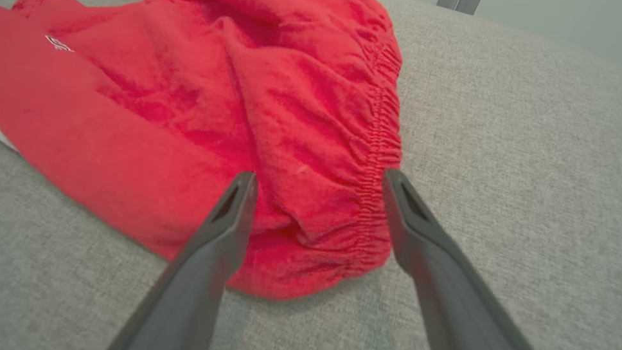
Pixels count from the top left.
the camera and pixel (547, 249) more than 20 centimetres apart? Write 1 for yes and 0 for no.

0

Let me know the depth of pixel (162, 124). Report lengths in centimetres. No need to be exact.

14 centimetres

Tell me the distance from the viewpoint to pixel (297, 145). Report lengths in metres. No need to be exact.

0.12 metres

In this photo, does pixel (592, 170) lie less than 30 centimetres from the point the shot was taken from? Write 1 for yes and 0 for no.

1

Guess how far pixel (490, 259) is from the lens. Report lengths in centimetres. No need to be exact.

14 centimetres

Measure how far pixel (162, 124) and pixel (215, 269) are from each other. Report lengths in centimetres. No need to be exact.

10 centimetres

